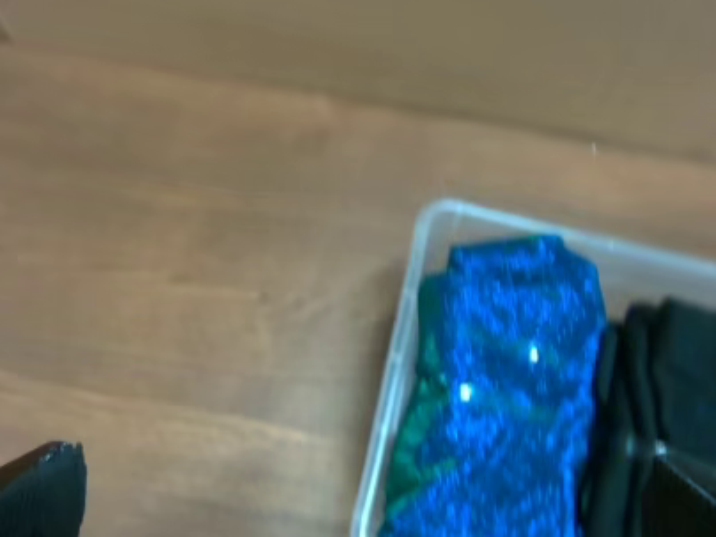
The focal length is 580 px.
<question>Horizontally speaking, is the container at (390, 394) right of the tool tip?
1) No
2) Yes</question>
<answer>2) Yes</answer>
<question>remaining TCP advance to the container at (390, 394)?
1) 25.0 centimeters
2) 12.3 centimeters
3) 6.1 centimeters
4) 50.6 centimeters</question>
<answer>1) 25.0 centimeters</answer>
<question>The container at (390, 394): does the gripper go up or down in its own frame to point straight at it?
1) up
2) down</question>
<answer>2) down</answer>
